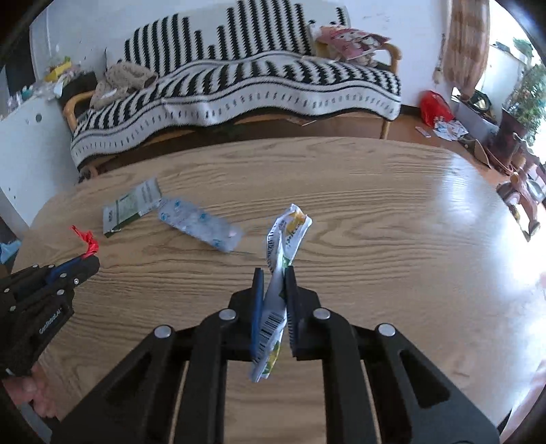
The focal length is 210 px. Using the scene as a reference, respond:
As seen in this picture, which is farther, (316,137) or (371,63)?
(371,63)

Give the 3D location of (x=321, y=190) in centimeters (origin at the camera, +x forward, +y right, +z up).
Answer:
(25.3, 5.8, 4.1)

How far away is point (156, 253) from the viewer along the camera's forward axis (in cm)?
20.4

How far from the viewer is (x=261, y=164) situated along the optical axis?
0.291 metres

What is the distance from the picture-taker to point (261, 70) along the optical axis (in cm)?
64.0

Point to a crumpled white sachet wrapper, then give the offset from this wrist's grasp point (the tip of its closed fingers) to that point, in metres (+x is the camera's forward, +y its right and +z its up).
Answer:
[283, 246], offset (0.000, 0.005, 0.022)

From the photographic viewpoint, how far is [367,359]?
63 millimetres

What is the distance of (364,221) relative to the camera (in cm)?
22.0

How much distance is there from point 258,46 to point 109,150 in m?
0.949

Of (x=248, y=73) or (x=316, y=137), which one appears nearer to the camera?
(x=316, y=137)

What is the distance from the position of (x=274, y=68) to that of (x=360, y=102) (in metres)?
0.379

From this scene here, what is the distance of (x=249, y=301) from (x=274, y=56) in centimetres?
124.4

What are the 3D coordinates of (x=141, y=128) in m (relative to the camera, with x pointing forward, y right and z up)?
(0.661, -0.541, 0.387)

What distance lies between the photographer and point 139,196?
246 millimetres

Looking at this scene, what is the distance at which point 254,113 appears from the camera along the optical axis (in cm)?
71.8

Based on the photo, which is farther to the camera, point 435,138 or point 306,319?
point 435,138

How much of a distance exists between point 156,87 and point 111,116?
236mm

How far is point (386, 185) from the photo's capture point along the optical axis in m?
0.255
